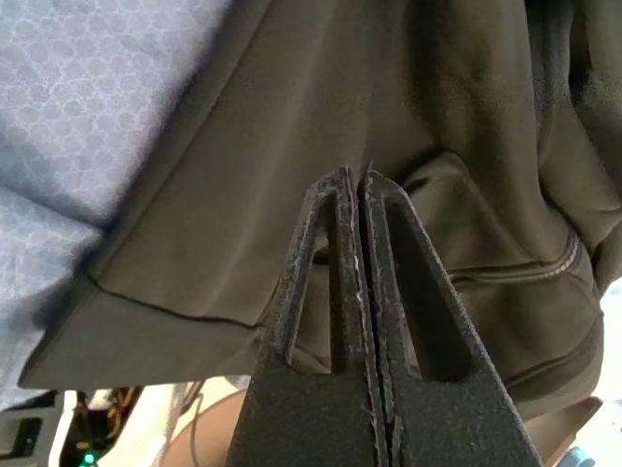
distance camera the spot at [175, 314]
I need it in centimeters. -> 27.3
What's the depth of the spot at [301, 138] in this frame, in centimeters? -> 26.0
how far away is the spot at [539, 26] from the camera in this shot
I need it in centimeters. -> 28.2
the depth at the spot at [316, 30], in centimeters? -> 22.9
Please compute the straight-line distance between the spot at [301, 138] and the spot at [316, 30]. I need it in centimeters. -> 4.8
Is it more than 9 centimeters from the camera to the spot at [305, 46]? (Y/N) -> Y
